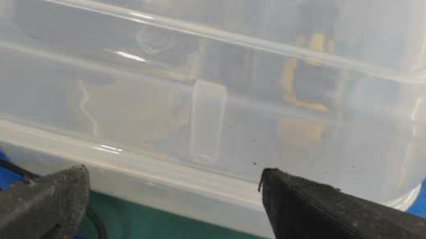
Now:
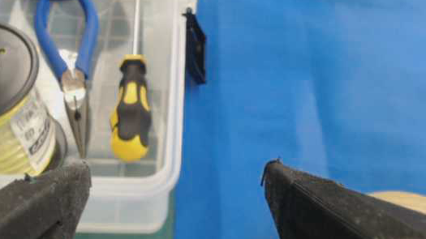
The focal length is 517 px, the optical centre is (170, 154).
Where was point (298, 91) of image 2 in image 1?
out of view
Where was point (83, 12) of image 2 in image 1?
out of view
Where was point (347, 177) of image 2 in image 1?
out of view
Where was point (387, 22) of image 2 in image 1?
out of view
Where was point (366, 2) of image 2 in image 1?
out of view
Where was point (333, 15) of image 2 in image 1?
out of view
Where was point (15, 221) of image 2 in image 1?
on the gripper
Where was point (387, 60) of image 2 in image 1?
out of view
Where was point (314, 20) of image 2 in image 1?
out of view
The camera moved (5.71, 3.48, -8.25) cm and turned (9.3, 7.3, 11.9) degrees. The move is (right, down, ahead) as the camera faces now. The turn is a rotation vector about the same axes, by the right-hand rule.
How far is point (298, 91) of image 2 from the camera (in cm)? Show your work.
Same point in image 1: out of view, so can't triangulate
Estimated depth ~ 39.3 cm
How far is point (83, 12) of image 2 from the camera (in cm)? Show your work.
Same point in image 1: out of view, so can't triangulate
Estimated depth ~ 43.2 cm
